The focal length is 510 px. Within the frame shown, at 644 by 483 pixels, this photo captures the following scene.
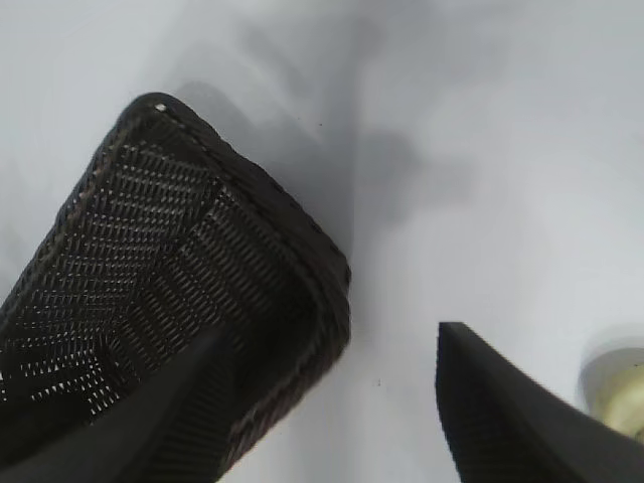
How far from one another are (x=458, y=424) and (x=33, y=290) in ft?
1.08

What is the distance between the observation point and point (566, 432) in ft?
0.27

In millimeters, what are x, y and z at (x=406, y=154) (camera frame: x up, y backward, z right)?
(53, -359, 56)

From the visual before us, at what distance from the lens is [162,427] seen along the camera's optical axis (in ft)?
0.28

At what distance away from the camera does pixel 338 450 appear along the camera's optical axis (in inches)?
14.35

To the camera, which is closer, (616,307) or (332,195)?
(616,307)

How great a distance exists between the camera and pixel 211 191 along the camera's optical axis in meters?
0.41

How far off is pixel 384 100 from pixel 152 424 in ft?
1.04

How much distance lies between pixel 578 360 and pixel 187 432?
0.891 ft

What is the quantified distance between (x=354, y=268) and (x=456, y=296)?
2.90 inches

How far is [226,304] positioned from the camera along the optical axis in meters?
0.40

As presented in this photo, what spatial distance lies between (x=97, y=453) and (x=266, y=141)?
1.137 ft

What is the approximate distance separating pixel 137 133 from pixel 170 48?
0.481 ft

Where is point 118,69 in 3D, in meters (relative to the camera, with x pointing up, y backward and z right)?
(0.148, -0.480, -0.191)

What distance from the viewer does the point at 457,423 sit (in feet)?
0.37

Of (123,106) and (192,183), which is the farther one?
(123,106)

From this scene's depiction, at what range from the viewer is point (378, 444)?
0.35m

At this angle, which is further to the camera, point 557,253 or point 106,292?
point 106,292

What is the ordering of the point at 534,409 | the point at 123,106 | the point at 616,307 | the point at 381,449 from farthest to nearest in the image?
the point at 123,106 → the point at 381,449 → the point at 616,307 → the point at 534,409

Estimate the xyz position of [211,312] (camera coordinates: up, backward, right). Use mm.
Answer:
(-64, -401, -88)

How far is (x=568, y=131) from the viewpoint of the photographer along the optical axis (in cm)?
31.6

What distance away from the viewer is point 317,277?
0.872ft

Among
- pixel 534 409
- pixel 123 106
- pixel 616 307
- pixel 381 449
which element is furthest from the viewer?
pixel 123 106
